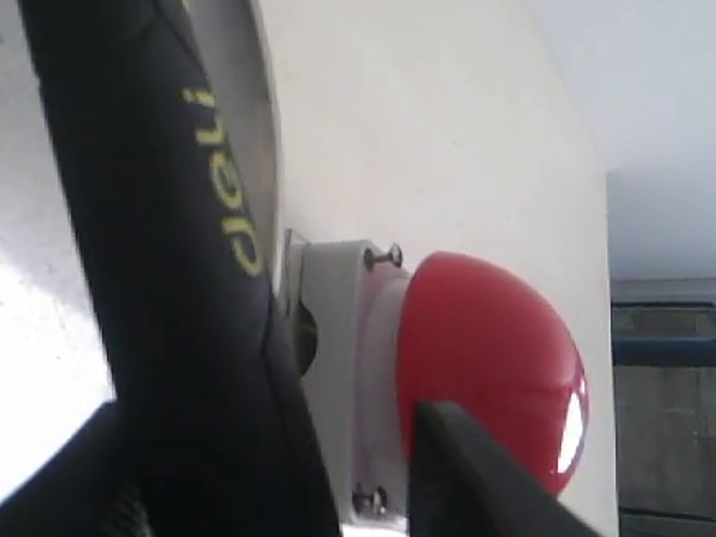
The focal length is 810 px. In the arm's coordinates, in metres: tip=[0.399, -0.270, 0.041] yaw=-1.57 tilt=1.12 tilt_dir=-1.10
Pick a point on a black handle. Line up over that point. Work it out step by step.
Black handle: at (168, 214)
Going straight down, the gripper lands at: (7, 429)
Gap right in the picture: about -0.035 m, after correcting for the viewing angle (in raw pixels, the point is right of the landing spot)
Gap up in the picture: about 0.033 m
Picture right, in the arm's axes = (cos(yaw), sin(yaw)) = (cos(-1.57), sin(-1.57)) = (0.001, -1.000)
Picture up, in the arm's axes = (-sin(yaw), cos(yaw)) = (1.000, 0.001)
Move = gap right * picture right + gap up * picture up = -0.035 * (0.001, -1.000) + 0.033 * (1.000, 0.001) = (0.033, 0.035) m
Target = tip + move = (0.399, -0.270) + (0.033, 0.035) = (0.432, -0.235) m
Length of the move = sqrt(0.033^2 + 0.035^2) = 0.048 m
Lined up already (within 0.02 m)? 0.048 >= 0.02, so no
